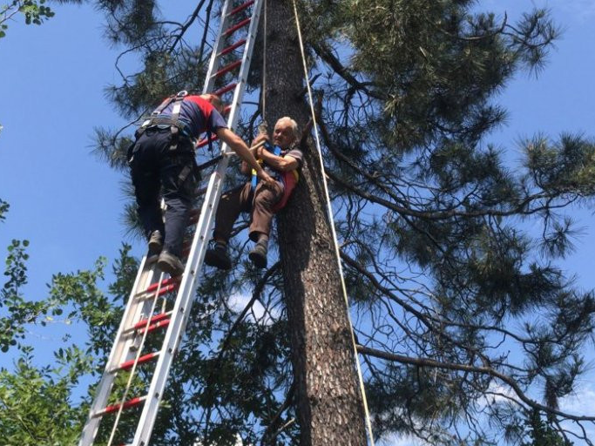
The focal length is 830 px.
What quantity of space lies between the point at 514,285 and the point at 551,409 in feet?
4.63

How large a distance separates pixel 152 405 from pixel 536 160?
327 cm

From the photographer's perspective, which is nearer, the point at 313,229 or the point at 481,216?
the point at 313,229

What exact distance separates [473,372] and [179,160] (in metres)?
2.17

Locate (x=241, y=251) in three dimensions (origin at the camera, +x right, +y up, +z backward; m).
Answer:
(-0.43, -0.22, -6.37)

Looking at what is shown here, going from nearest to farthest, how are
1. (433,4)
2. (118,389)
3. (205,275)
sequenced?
(118,389), (433,4), (205,275)

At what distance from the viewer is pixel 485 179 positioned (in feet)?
20.7

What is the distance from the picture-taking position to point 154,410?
3606 mm

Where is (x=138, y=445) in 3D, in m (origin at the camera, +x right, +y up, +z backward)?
(-0.66, -0.93, -3.44)

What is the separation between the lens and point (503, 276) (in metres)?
6.05

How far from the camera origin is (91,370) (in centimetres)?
522

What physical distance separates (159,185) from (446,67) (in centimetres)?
237

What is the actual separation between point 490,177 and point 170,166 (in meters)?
2.81

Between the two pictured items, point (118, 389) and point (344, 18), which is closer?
point (118, 389)

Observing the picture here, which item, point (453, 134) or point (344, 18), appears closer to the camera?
point (344, 18)

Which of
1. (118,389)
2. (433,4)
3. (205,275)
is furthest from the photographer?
(205,275)

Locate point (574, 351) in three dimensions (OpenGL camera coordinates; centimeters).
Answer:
(189, -88, -578)

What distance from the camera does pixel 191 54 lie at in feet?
23.4

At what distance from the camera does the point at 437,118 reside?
661cm

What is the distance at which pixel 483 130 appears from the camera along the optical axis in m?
6.68

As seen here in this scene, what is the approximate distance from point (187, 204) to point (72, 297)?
1475mm

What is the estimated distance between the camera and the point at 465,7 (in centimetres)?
707

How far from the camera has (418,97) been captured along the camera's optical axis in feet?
17.8
